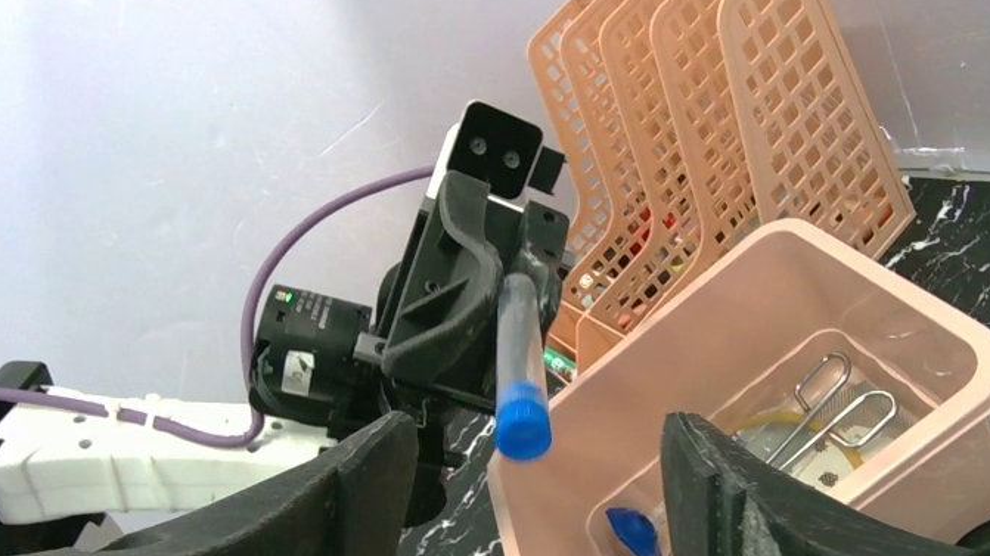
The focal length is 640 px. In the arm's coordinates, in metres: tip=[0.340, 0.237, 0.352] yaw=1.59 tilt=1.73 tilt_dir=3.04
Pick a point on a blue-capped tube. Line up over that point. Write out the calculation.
Blue-capped tube: pixel (525, 438)
Spot straight below the gripper: (536, 423)
Offset right in the image ≈ 0.000 m
Offset up in the image ≈ -0.008 m
Image right, in the arm's axes = (cos(yaw), sin(yaw)) = (cos(1.59), sin(1.59)) = (-0.019, 1.000)
Image up, in the arm's axes = (-sin(yaw), cos(yaw)) = (-1.000, -0.019)
Move = offset right × image right + offset up × image up = 0.000 × (-0.019, 1.000) + (-0.008) × (-1.000, -0.019) = (0.008, 0.000) m
Goal = tip + move = (0.340, 0.237) + (0.008, 0.000) = (0.348, 0.237) m
Length of the move = √(0.008² + 0.000²) = 0.008 m
Already lined up (within 0.02 m)? 0.008 < 0.02, so yes
